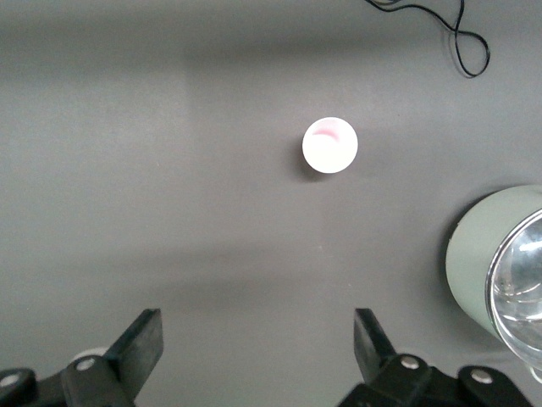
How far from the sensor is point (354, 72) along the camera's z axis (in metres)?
0.513

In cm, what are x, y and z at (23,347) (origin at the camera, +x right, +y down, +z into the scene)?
(-45.9, 26.2, 59.7)

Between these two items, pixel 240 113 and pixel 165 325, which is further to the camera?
pixel 165 325

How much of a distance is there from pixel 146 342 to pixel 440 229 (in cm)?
53.0

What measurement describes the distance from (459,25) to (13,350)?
942 millimetres

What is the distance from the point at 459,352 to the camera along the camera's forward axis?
57.8 cm

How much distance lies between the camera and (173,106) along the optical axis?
1.727ft

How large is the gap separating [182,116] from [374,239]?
377 millimetres

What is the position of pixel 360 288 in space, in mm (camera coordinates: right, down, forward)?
(150, 145, 565)

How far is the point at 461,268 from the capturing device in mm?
498

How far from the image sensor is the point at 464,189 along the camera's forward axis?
0.535 meters

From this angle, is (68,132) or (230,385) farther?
(230,385)

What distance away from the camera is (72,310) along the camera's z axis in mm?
585

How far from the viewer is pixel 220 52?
1.681 ft

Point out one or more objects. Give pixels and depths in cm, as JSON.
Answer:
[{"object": "cup", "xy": [330, 146], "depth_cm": 52.0}]

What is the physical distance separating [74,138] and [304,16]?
420 mm

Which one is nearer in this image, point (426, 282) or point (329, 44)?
point (329, 44)

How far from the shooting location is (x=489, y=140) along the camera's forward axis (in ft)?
1.714
